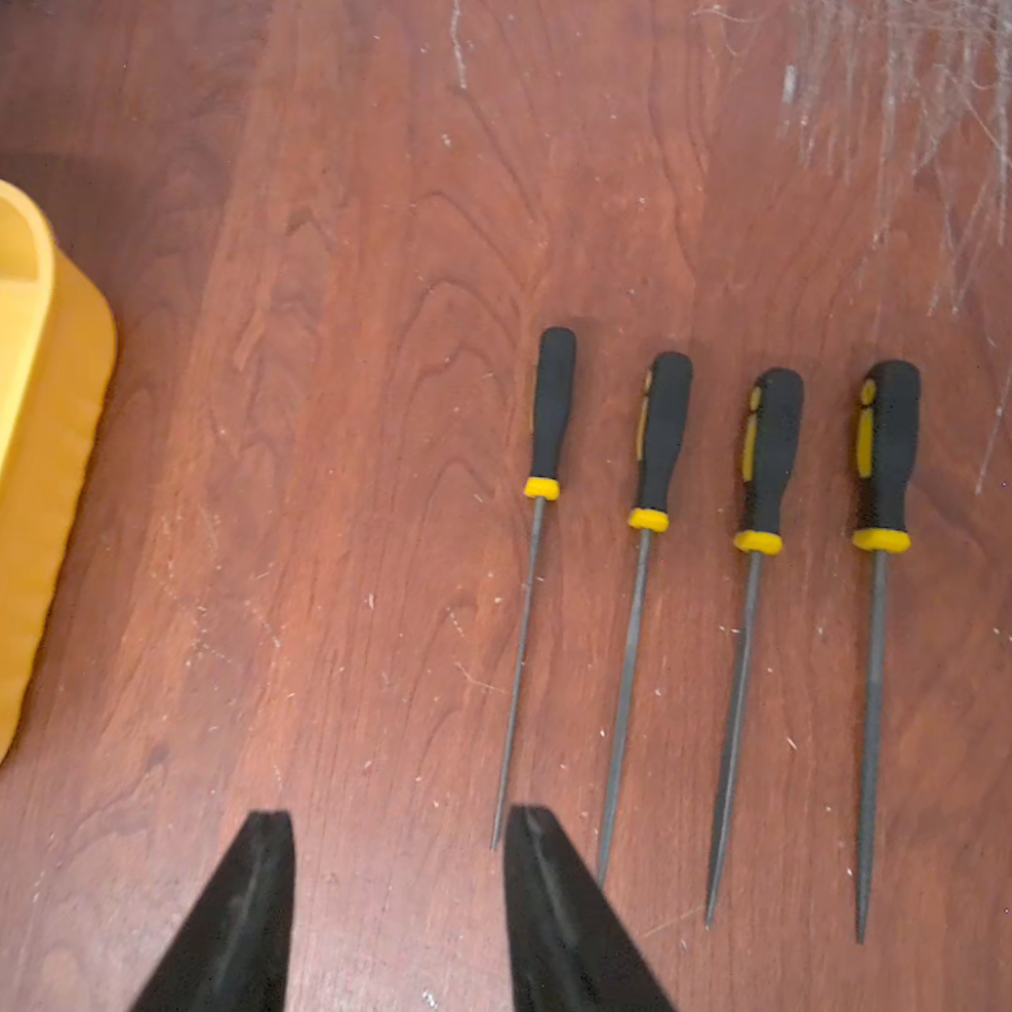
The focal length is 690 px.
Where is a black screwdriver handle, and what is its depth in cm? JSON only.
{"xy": [890, 392], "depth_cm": 23.3}
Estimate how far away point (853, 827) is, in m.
0.223
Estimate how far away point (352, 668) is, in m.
0.261
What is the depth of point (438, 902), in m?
0.238
